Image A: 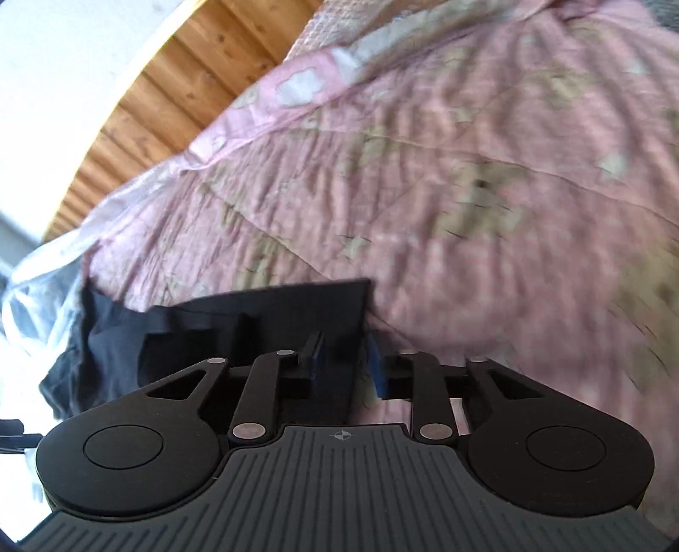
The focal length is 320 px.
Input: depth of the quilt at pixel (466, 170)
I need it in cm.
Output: 17.6cm from the camera.
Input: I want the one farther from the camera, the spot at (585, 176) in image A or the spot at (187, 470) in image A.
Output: The spot at (585, 176) in image A, I'd say.
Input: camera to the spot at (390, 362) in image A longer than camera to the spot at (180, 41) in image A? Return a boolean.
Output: false
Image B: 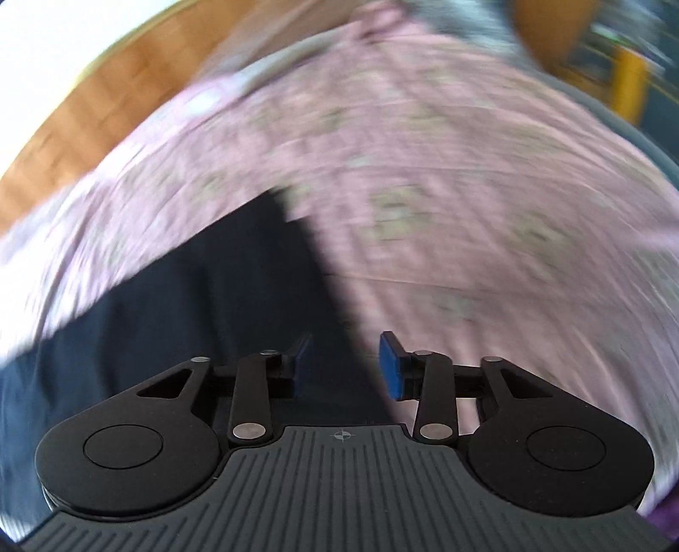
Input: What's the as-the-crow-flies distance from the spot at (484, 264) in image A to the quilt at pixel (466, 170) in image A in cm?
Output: Best guess: 6.8cm.
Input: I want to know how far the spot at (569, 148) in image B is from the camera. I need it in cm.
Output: The camera is 22.3cm from the spot at (569, 148) in image B.
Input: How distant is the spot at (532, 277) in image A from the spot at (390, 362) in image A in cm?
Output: Close to 7.9cm.
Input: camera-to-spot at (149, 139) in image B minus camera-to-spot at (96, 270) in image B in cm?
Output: 10.1cm more distance.
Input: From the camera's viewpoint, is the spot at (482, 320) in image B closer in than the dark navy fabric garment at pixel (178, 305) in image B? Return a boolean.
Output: true
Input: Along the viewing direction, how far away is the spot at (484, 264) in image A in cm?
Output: The depth is 14.2cm.
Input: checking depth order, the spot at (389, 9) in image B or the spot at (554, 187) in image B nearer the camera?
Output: It's the spot at (554, 187) in image B.
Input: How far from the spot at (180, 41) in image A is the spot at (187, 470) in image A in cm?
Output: Best guess: 47.1cm.
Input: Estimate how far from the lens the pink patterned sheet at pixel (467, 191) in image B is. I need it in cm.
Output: I'd say 23.0cm.
